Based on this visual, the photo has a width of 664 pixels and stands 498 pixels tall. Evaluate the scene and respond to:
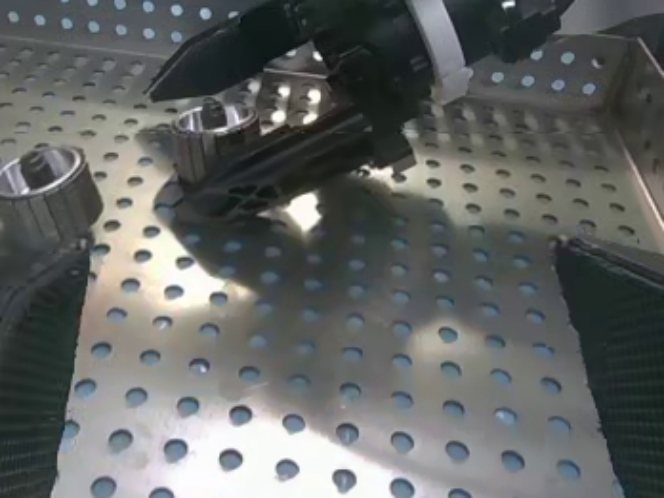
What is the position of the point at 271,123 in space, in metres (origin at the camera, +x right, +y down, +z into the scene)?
(-0.027, -0.056, 0.334)

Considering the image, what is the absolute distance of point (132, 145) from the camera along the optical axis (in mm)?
303

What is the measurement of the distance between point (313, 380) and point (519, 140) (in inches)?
6.99

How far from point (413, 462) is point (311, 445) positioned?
2.7cm

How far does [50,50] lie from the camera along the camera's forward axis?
0.36 m

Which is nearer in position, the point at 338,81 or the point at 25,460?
the point at 25,460

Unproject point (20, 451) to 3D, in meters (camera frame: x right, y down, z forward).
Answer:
(-0.031, 0.020, 0.073)

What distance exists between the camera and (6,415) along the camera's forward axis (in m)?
0.07

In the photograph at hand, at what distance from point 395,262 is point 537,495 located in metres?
0.09

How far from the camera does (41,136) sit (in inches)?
11.76

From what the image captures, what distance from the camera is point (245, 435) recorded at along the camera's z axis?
20.2cm

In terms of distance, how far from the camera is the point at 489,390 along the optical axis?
8.91 inches

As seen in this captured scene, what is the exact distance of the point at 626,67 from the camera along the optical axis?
14.28 inches

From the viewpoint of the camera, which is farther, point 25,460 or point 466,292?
point 466,292

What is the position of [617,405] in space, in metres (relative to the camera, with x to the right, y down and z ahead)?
(0.033, 0.018, 0.093)

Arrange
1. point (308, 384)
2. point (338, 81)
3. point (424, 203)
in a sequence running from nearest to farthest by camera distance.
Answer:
point (308, 384), point (338, 81), point (424, 203)

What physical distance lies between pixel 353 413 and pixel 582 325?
120 mm

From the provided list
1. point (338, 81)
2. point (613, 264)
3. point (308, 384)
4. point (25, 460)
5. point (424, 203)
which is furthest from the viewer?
point (424, 203)

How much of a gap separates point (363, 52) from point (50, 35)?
197 mm

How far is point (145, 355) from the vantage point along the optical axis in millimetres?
219

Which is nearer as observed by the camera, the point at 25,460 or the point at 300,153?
the point at 25,460

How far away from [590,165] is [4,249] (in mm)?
244

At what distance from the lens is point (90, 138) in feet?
1.01
